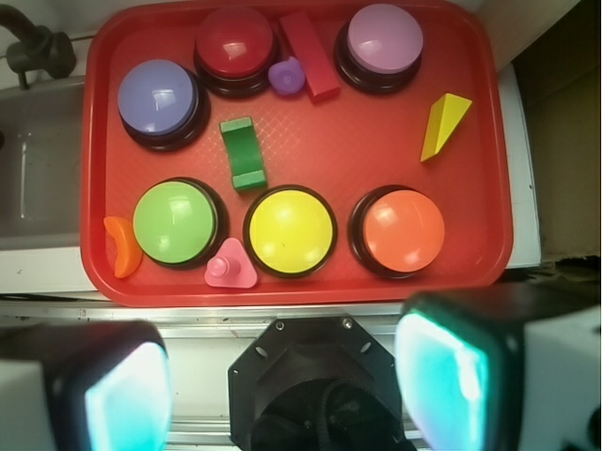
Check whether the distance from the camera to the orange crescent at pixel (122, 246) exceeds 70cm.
no
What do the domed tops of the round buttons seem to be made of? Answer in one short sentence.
They seem to be made of shiny plastic.
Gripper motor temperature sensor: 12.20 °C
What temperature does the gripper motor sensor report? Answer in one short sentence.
The gripper motor sensor reports 12.20 °C.
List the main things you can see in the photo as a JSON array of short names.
["red tray", "red button", "lilac button", "blue-purple button", "green button", "yellow button", "orange button", "red block", "green bridge-shaped block", "yellow wedge", "orange crescent", "pink triangular piece", "small purple piece", "sink", "faucet", "gripper"]
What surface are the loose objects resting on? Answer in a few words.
A red tray
